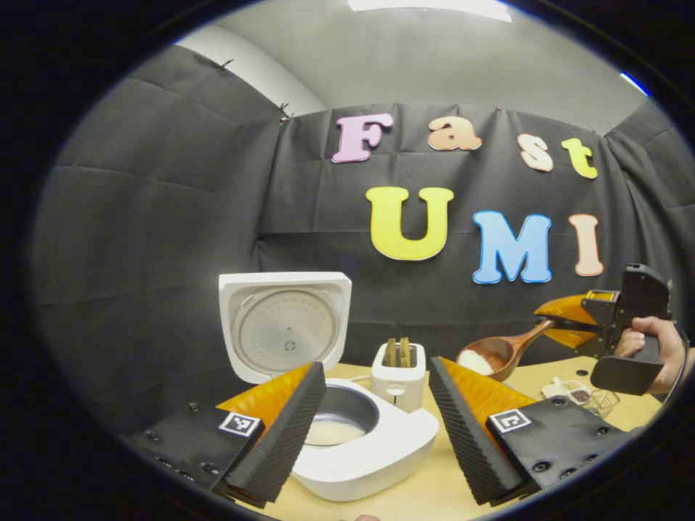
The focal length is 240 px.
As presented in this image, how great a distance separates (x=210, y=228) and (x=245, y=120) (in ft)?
2.09

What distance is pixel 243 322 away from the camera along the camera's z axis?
348mm

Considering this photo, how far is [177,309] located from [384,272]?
806mm

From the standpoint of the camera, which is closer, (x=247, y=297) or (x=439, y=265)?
(x=247, y=297)

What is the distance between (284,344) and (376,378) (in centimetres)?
24.5

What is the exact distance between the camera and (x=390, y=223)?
87.5cm

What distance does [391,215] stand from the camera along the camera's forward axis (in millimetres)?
875

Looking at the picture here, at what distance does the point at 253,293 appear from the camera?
347 millimetres

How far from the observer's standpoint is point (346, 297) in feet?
1.50

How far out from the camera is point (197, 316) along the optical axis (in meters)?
0.71

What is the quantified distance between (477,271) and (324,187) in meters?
0.76

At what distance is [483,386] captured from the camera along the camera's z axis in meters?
0.09

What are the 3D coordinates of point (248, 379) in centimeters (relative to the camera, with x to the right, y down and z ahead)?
(-19.8, 25.7, 36.2)

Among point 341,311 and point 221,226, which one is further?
point 221,226

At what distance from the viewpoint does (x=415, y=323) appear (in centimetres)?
85.3

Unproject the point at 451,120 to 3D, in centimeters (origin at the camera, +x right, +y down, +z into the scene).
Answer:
(46.7, -76.0, 81.8)

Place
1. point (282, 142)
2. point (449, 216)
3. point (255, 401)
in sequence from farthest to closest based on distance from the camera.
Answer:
point (282, 142) > point (449, 216) > point (255, 401)

